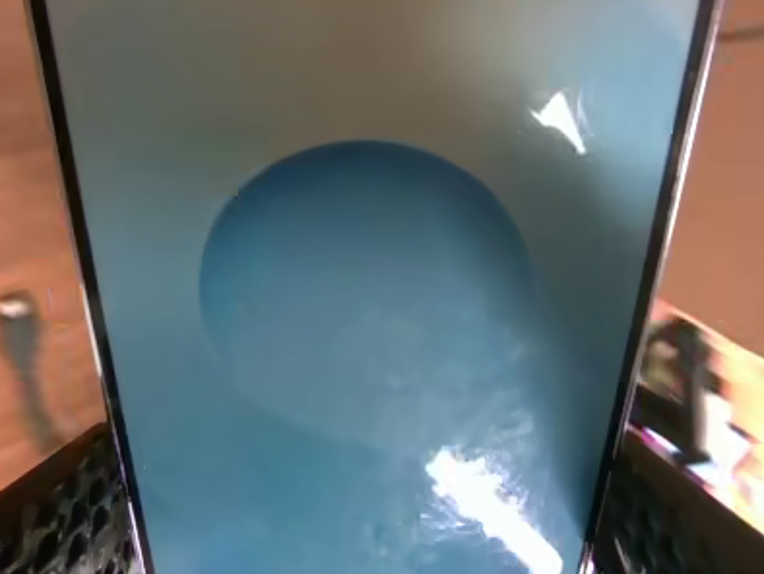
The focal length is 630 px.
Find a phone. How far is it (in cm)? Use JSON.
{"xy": [373, 70], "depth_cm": 6.7}
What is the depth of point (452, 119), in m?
0.069
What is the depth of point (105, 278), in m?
0.076
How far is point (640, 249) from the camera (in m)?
0.073
